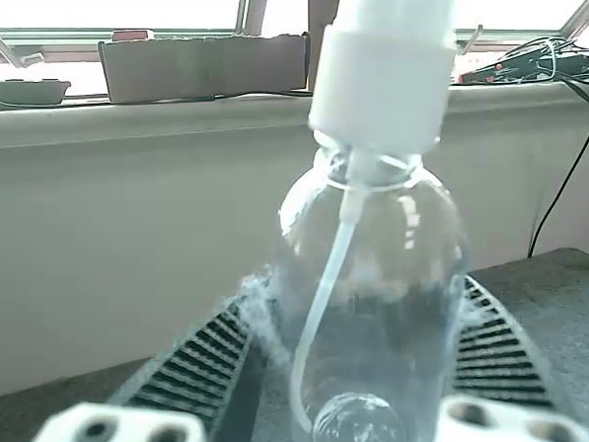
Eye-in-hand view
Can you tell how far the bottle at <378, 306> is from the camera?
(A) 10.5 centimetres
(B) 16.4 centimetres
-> (A) 10.5 centimetres
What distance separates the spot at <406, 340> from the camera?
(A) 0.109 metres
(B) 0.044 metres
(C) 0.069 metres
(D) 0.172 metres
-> (A) 0.109 metres
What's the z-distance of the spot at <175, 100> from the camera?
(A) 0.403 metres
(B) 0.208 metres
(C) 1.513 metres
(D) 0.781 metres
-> (A) 0.403 metres
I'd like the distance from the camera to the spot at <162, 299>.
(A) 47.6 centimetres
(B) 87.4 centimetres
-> (A) 47.6 centimetres
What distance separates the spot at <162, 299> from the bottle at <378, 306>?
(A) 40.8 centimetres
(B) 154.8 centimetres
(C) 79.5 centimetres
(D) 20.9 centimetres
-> (A) 40.8 centimetres
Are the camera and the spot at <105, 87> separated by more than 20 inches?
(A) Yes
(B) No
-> (B) No
